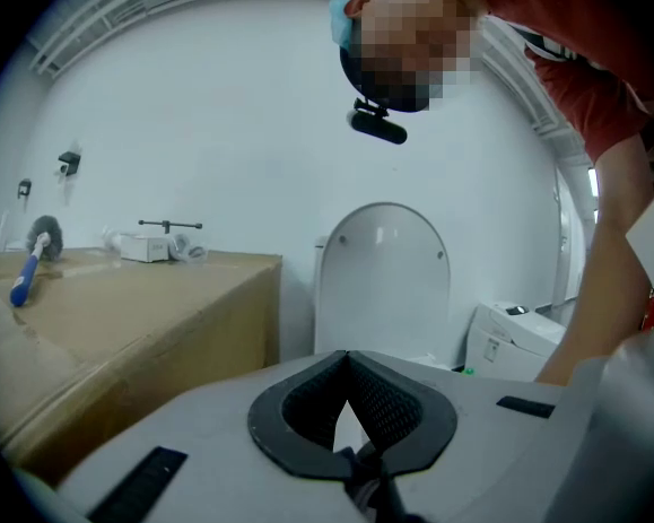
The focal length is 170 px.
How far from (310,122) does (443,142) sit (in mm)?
641

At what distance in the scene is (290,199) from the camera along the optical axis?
1.783 ft

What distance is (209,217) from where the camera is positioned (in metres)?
0.50

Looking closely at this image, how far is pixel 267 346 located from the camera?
0.35m

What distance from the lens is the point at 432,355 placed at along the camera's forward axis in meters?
0.39

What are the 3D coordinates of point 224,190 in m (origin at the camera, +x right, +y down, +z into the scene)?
(-0.342, -0.236, 0.505)

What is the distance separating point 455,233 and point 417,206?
255 millimetres

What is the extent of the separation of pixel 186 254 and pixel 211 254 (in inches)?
5.54

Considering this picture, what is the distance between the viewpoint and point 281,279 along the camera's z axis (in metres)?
0.55

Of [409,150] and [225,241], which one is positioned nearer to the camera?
[225,241]

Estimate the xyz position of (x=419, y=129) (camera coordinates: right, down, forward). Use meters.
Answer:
(0.412, -0.617, 0.607)

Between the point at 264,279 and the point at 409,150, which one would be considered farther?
the point at 409,150

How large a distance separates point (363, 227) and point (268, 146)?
45.7cm

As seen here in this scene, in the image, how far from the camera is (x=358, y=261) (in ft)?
1.18

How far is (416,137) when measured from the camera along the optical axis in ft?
1.99

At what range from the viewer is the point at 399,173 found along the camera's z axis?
60.3 cm

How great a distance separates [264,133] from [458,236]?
3.002 ft

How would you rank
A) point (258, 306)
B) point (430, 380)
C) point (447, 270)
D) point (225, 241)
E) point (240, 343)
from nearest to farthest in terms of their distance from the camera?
point (430, 380), point (240, 343), point (258, 306), point (447, 270), point (225, 241)

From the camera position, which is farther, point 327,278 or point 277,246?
point 277,246

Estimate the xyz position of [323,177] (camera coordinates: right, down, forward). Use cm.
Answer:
(-1.5, -28.8, 55.6)

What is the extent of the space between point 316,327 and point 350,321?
2.95 inches

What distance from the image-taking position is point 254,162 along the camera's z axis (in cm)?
51.5

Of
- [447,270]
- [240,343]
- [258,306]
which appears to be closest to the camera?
[240,343]
